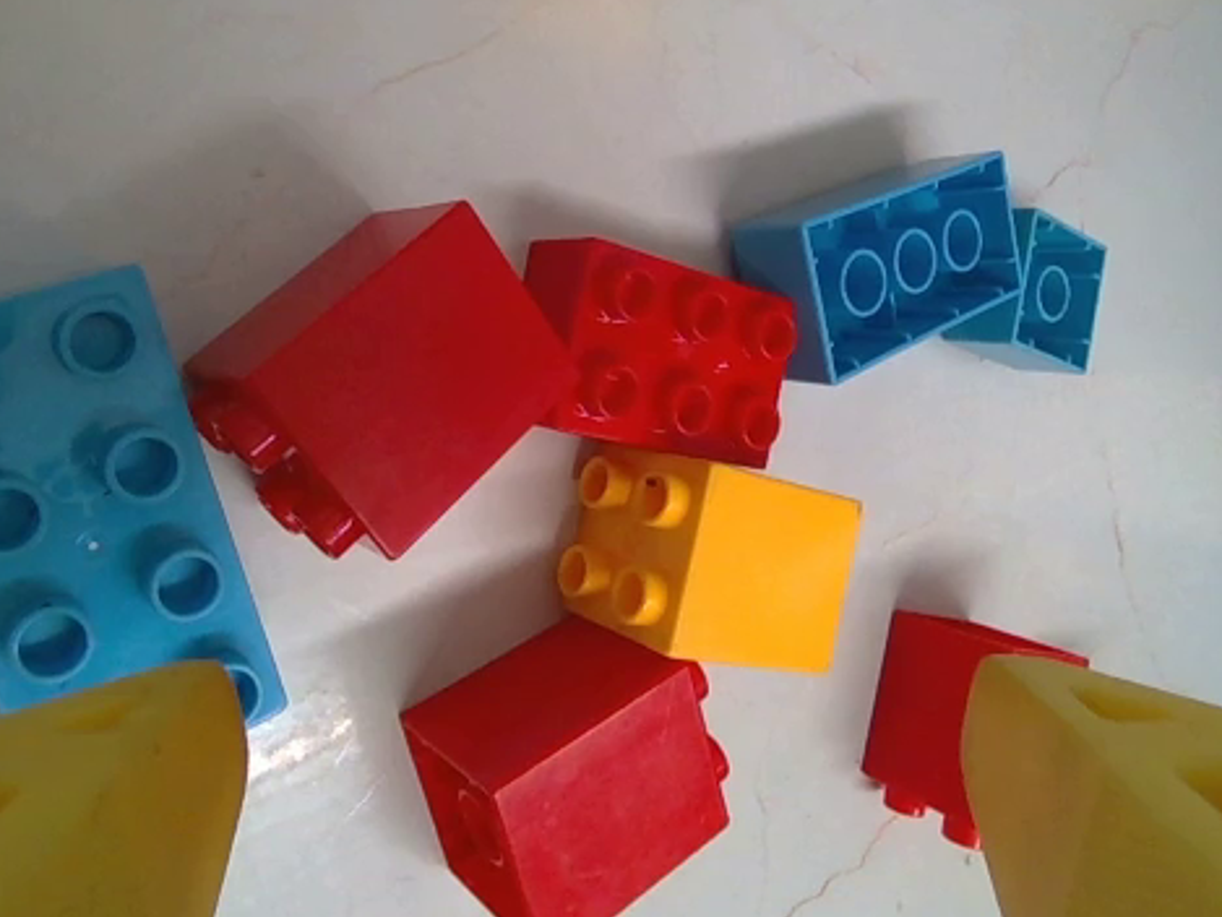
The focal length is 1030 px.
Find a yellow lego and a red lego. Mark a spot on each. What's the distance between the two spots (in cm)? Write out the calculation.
Yellow lego: pixel (715, 556), depth ≈ 16.5 cm
Red lego: pixel (564, 782), depth ≈ 15.0 cm
Gap in the image plane ≈ 3.9 cm
Depth gap = 16.5 − 15.0 = 1.5 cm
Distance = √(gap in the image plane² + depth gap²) = √(3.9² + 1.5²) = 4.2 cm
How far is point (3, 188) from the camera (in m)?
0.134
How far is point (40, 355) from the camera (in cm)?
11.9
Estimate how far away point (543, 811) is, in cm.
14.8
